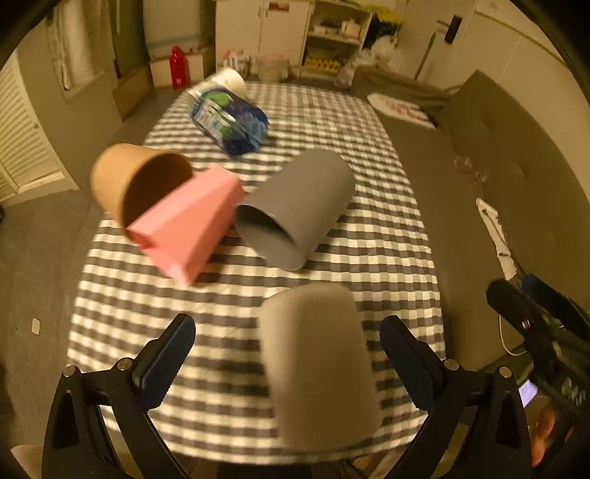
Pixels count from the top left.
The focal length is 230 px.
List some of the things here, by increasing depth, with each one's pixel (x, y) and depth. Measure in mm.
beige cup: [126, 180]; 132 mm
pink cup: [180, 233]; 148 mm
gray cup: [285, 220]; 149 mm
blue plastic bottle: [239, 127]; 222 mm

